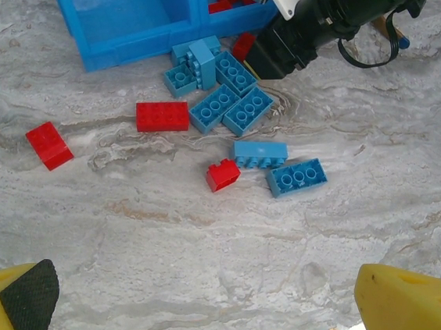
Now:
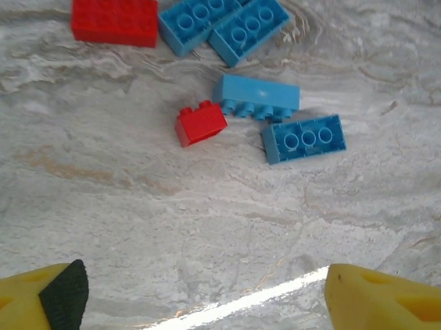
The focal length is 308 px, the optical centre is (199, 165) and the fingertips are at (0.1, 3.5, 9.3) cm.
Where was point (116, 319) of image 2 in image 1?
[178, 316]
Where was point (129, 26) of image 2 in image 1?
[171, 119]
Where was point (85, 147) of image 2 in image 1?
[149, 198]
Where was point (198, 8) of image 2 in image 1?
[213, 103]
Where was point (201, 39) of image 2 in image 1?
[217, 121]
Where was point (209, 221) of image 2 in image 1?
[237, 241]
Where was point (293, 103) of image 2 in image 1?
[283, 154]
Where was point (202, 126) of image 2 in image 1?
[224, 176]
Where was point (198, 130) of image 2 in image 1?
[222, 178]
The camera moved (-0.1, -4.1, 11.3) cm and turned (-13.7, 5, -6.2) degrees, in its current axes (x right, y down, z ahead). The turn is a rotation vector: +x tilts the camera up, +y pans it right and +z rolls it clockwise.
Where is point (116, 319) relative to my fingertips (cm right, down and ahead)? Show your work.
Match in image 1: (178, 316)
Lens distortion: small
Without the rotation = (178, 316) rotated by (13.7, -5, 6.2) degrees = (142, 230)
Parallax in y = 230 - 319 = -89 px
Pixels from centre = 230 - 165 = 65 px
Depth = (focal length * move down - pixels from centre * move ahead) / parallax = (308 * (-4.1) - 65 * 11.3) / (-89) = (-1262.8 - 734.5) / (-89) = -1997.3 / (-89) = 22.4 cm
Right of the camera = (x - centre x) * depth / focal length = (116 - 199) * 22.4 / 308 = -6.0 cm
Down from the camera = (y - centre y) * depth / focal length = (319 - 165) * 22.4 / 308 = 11.2 cm
Offset = (right, down, depth) - fingertips = (-6.0, 11.2, 22.4) - (0.1, 3.5, 9.3) = (-6.1, 7.7, 13.1) cm
If I closed now, would that point be between the fingertips? no
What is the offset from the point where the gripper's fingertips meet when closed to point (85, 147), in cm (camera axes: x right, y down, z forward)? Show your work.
Match in image 1: (149, 198)
Lens distortion: small
Without the rotation = (149, 198) rotated by (13.7, -5, 6.2) degrees = (121, 117)
Parallax in x = 121 - 85 = 36 px
Pixels from centre = 121 - 199 = -78 px
Depth = (focal length * move right - pixels from centre * move ahead) / parallax = (308 * (-0.1) - (-78) * 11.3) / 36 = (-30.8 - (-881.4)) / 36 = 850.6 / 36 = 23.6 cm
Right of the camera = (x - centre x) * depth / focal length = (85 - 199) * 23.6 / 308 = -8.7 cm
Down from the camera = (y - centre y) * depth / focal length = (147 - 165) * 23.6 / 308 = -1.4 cm
Offset = (right, down, depth) - fingertips = (-8.7, -1.4, 23.6) - (0.1, 3.5, 9.3) = (-8.8, -4.9, 14.3) cm
If I closed now, would that point be between the fingertips? no
